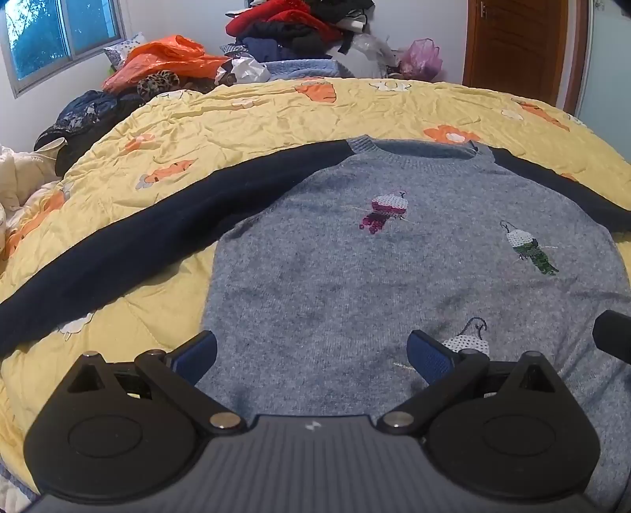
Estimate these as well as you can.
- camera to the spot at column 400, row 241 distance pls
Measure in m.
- 0.246 m
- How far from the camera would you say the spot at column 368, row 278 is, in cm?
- 22.0 cm
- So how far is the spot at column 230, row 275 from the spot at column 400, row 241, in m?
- 0.144 m
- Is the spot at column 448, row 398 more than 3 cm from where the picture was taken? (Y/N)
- Y
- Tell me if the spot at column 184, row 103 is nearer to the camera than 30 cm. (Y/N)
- N
